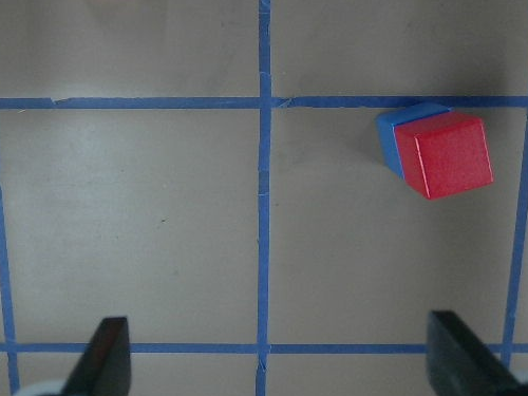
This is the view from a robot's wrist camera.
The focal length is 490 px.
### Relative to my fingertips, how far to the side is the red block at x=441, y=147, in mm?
129mm right.

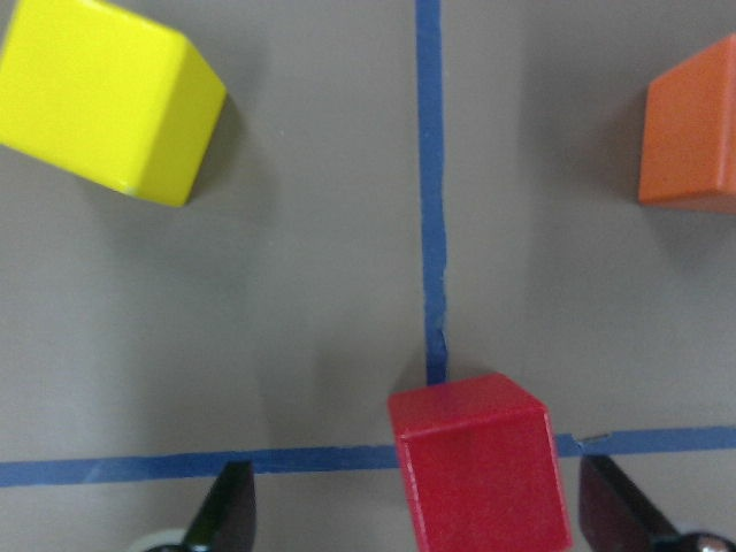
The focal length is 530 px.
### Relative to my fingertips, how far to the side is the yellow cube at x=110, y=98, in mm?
87mm left.

